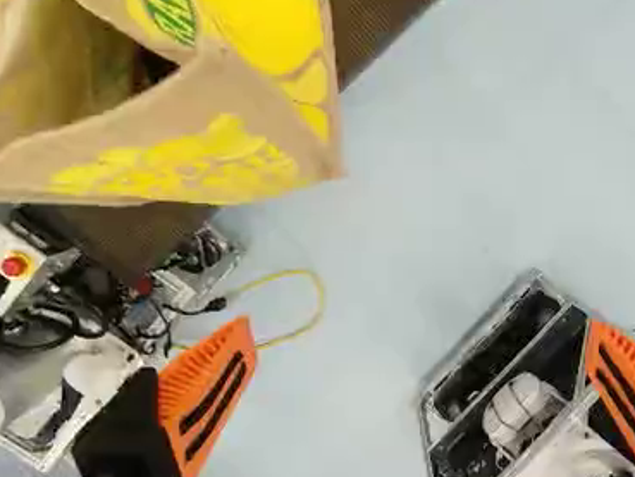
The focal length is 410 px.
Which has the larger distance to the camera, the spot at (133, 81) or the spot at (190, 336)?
The spot at (190, 336).

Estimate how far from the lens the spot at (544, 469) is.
Around 654 mm.

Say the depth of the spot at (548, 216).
Around 1086 mm.

